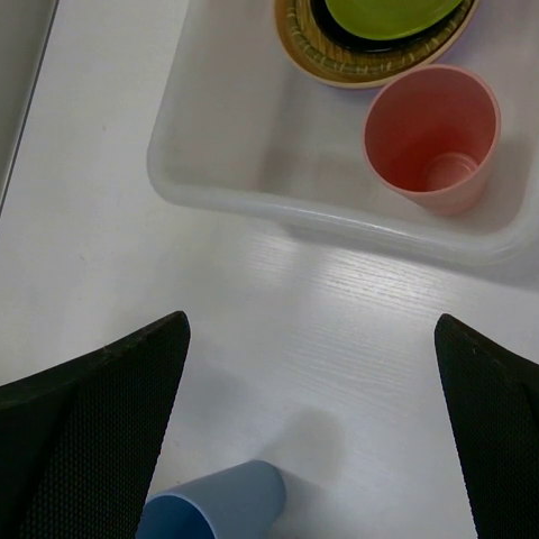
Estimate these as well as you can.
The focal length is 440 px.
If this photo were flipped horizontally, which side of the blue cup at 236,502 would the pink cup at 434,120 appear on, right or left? left
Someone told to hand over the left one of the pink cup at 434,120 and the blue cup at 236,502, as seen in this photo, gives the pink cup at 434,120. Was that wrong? yes
